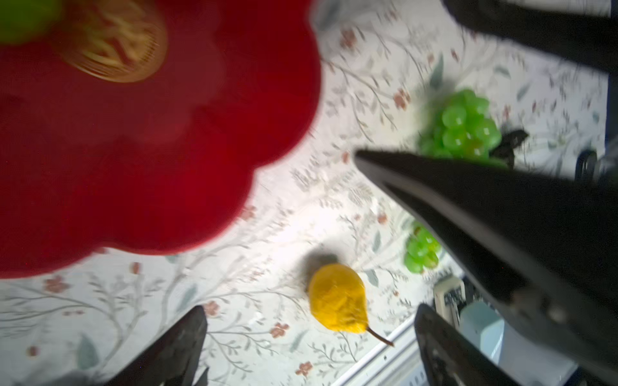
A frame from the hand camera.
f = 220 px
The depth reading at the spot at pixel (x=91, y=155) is 13.9 cm.
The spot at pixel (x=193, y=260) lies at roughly 17.9 cm from the camera.
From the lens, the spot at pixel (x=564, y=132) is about 32.3 cm away.
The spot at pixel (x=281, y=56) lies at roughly 14.1 cm from the camera.
